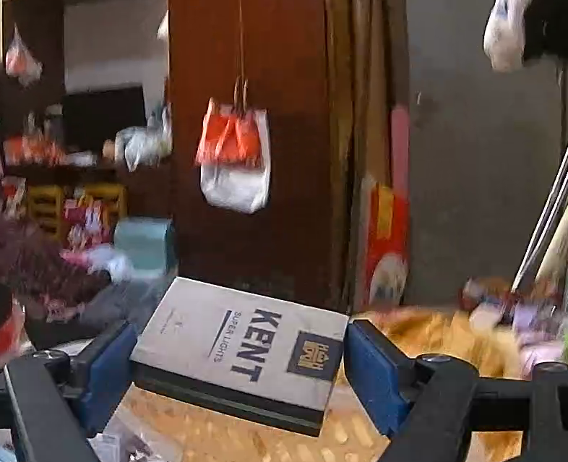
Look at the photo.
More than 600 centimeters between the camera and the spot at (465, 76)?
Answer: nope
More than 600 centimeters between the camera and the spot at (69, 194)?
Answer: nope
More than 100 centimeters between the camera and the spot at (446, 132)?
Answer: yep
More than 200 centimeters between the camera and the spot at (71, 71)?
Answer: yep
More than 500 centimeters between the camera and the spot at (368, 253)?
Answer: nope
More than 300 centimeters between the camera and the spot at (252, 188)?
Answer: nope
